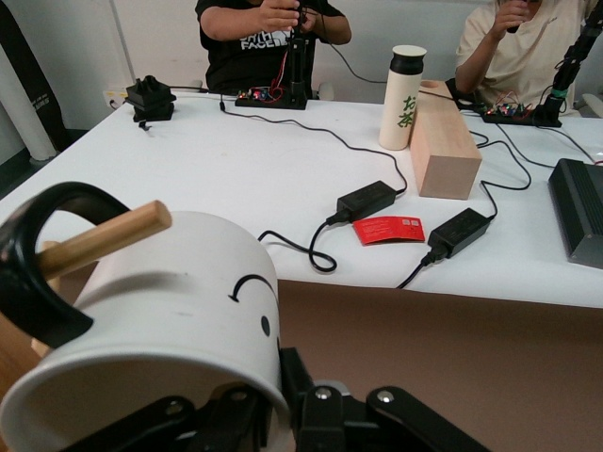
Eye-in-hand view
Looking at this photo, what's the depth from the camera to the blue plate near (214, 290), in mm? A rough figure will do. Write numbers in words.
blue plate not visible
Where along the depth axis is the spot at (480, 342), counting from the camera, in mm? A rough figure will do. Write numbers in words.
four hundred sixty-one millimetres
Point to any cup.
(161, 311)
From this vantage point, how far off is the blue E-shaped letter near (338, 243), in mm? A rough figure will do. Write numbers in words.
not visible
